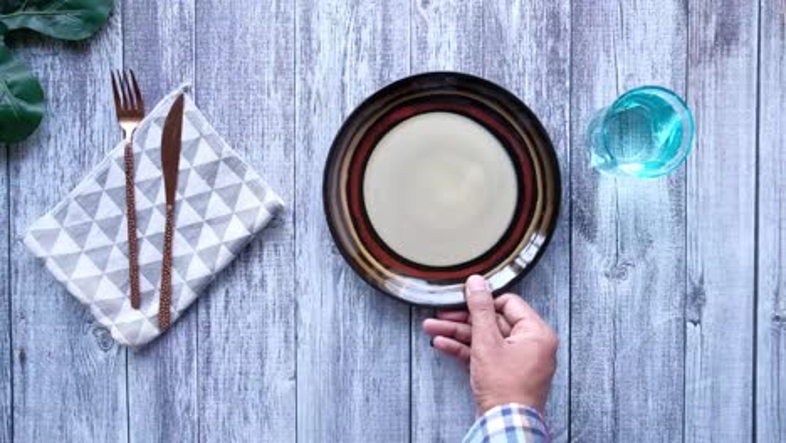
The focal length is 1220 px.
What's the camera's distance to the folded napkin @ (199, 224), in inches? Answer: 42.3
What's the camera's distance to the blue glass @ (642, 133), in inches? Answer: 41.7
What depth would a depth sensor at the camera report for the ceramic plate @ (440, 188), in inches? Answer: 41.8
How long would a straight line from the ceramic plate @ (440, 188) to the copper knife @ (170, 200) be, in inches? Answer: 9.3
